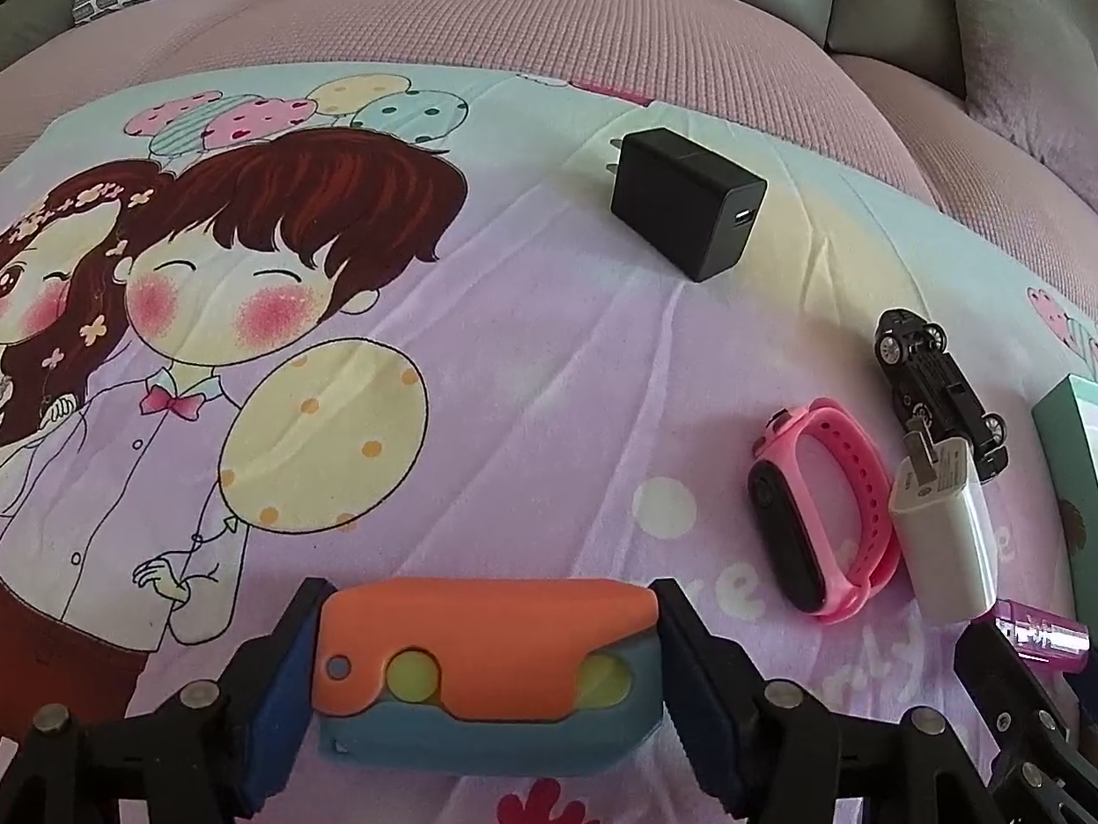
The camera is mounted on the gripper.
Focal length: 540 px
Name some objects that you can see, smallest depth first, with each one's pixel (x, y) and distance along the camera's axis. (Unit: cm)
1. pink fitness band: [806, 567]; 12.3 cm
2. black toy car: [926, 382]; 14.4 cm
3. black power adapter: [698, 208]; 16.5 cm

